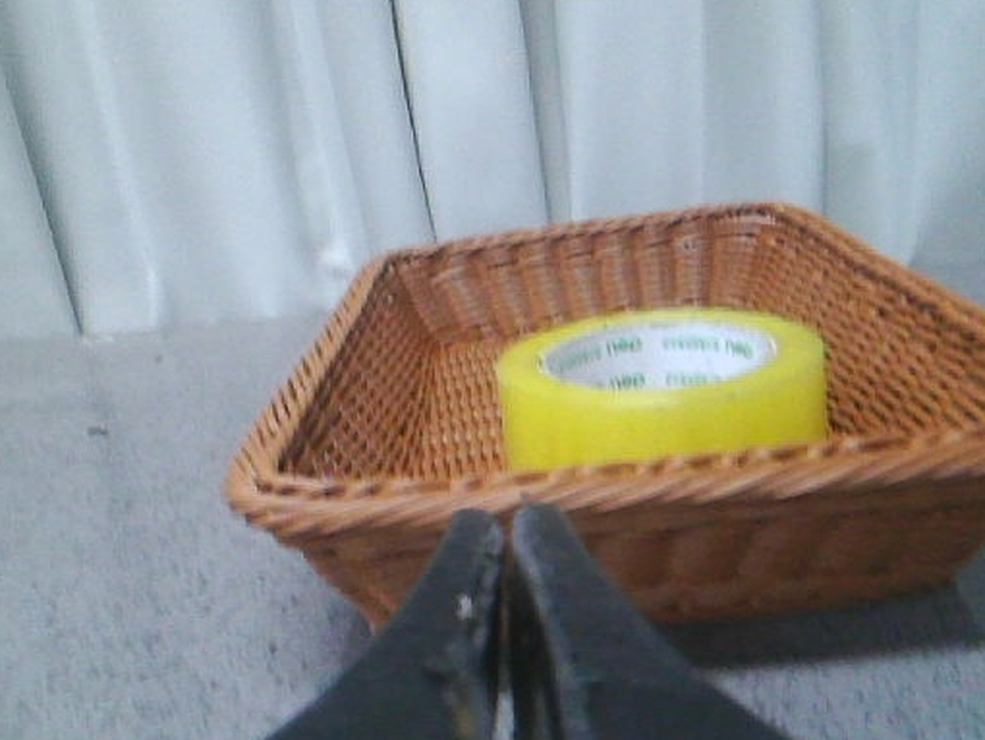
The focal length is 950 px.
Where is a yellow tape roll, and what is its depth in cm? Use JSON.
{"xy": [736, 397], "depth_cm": 27.8}
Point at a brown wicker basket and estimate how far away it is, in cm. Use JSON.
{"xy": [873, 532], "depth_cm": 24.9}
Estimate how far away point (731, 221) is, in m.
0.529
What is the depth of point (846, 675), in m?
0.254
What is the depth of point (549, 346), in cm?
34.8
